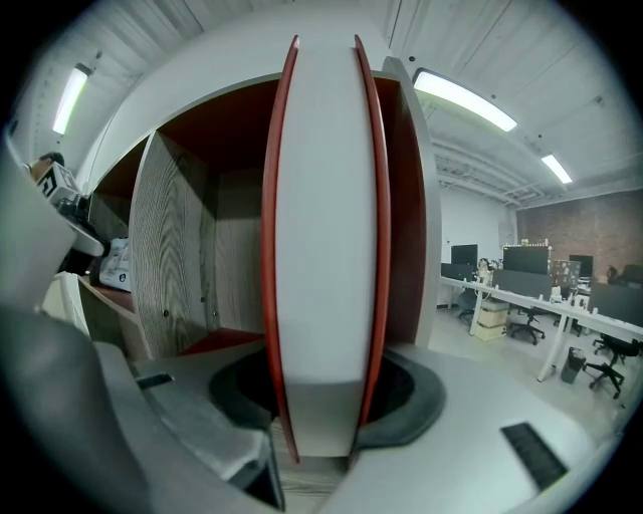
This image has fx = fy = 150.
How far are the surface at <458, 271> and the surface at <444, 173> from each other?
(a) 4.2 m
(b) 2.0 m

b

Which one is closer to the lens, the surface at <450, 338> or the surface at <194, 240>, in this image?
(a) the surface at <194, 240>
(b) the surface at <450, 338>

a

For this image, determine the depth of the surface at <444, 173>.
(a) 2.4 m
(b) 4.7 m

a

Let me check the distance from the surface at <450, 338> to the surface at <446, 151>.
(a) 1.5 m
(b) 2.8 m

b

